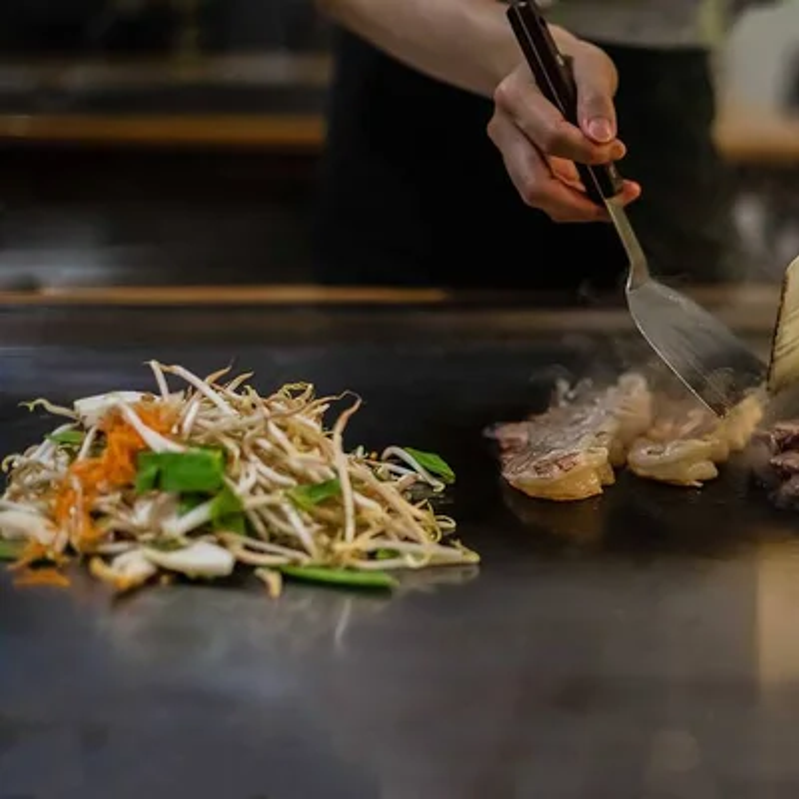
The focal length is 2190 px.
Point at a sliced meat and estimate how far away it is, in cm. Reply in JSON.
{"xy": [574, 442], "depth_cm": 151.8}
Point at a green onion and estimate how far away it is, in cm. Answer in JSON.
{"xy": [338, 576], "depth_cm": 133.6}
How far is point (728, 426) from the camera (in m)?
1.556
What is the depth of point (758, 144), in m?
2.388
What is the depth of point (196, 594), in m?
1.323
